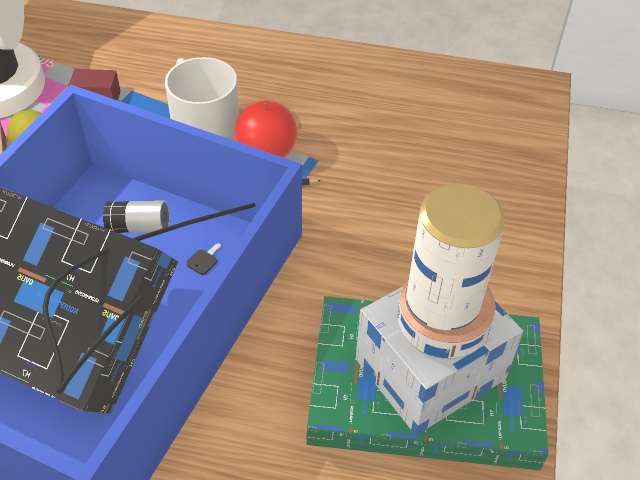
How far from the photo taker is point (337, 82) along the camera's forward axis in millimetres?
1182

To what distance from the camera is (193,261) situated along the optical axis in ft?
3.17

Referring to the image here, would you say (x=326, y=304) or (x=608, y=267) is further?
(x=608, y=267)

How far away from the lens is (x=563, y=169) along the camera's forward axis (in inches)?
42.54

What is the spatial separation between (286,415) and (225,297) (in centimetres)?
13.6

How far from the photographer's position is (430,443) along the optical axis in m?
0.80

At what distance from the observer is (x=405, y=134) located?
1.12m

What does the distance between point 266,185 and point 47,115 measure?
26.0 centimetres

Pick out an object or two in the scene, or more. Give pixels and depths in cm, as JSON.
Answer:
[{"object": "key", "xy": [203, 260], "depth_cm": 96.9}, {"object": "battery", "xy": [135, 216], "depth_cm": 86.5}]

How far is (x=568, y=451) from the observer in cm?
153.3

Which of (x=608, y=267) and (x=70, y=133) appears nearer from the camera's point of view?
(x=70, y=133)

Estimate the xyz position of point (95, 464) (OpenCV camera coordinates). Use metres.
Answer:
(-0.183, 0.183, 0.689)

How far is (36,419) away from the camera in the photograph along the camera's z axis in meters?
0.84

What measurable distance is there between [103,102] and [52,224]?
0.632 feet

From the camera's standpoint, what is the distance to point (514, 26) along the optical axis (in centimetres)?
233.9

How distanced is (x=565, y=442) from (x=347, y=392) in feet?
2.81

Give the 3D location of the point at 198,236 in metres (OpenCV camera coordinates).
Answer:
(-0.143, -0.004, 0.996)

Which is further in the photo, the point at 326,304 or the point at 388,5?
the point at 388,5
